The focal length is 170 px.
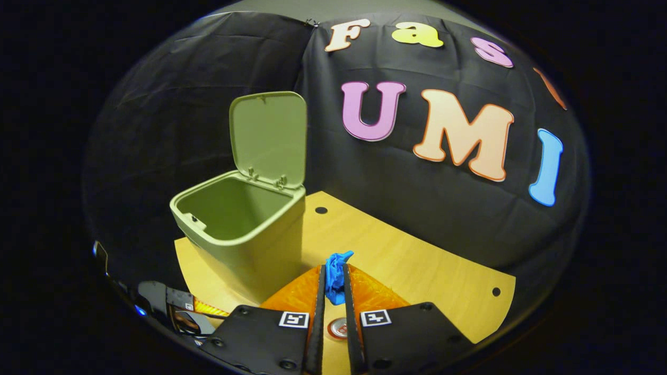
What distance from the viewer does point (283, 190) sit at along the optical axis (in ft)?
1.085

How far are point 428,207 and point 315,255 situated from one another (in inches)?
17.37

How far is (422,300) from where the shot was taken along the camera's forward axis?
1.087 feet

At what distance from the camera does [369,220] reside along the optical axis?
0.721 m

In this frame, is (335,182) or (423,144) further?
(335,182)

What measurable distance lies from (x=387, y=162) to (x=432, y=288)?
535 mm

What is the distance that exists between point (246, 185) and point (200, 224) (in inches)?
7.42

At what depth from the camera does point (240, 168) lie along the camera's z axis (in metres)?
0.357

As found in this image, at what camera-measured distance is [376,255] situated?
519 millimetres

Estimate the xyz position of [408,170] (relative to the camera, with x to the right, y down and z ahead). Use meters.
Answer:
(0.275, -0.077, 0.601)

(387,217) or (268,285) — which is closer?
(268,285)

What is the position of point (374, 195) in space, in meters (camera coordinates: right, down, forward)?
(0.177, 0.037, 0.739)

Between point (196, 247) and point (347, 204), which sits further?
point (347, 204)

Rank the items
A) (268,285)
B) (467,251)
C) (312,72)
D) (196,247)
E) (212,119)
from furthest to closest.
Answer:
(312,72)
(212,119)
(467,251)
(268,285)
(196,247)

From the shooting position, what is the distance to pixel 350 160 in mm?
785

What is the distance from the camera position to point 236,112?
0.943ft

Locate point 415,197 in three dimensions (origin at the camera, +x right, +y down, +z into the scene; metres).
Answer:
(0.308, 0.035, 0.603)

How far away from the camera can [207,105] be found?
56.6cm

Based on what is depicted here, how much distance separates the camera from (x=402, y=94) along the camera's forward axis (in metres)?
0.527

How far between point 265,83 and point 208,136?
44.9cm

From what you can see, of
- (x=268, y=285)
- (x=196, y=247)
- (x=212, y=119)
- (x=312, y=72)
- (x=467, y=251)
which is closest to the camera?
(x=196, y=247)

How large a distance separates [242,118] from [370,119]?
516 millimetres

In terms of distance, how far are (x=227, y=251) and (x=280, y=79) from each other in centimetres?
106.7
